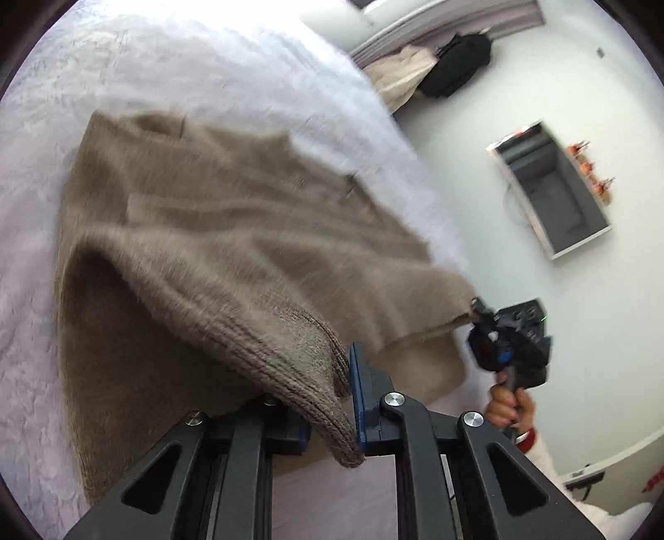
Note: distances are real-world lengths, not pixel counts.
Input: Let me check the distance from pixel (481, 123) to pixel (296, 81). Round it.
Output: About 58in apart.
Input: does pixel (273, 74) exceed 8.6in in distance from the camera
Return a boolean.
Output: true
Input: Please tell me whether pixel (296, 81) or pixel (496, 114) is farther from the camera.
Output: Looks like pixel (496, 114).
Input: Tell me the distance from the viewpoint to pixel (399, 381). Round it.
Output: I'd say 8in.
Input: hey which is further back, pixel (356, 106) or pixel (481, 123)
Output: Pixel (481, 123) is more distant.
Input: distance from camera to pixel (370, 406)? Round it.
Output: I'd say 3in.
Input: What's the as-the-crow-flies distance from pixel (273, 74) to pixel (356, 106)? Round it.
Output: My estimate is 13in.
Input: How far is pixel (496, 114) located from pixel (370, 406)? Round it.
Output: approx 71in
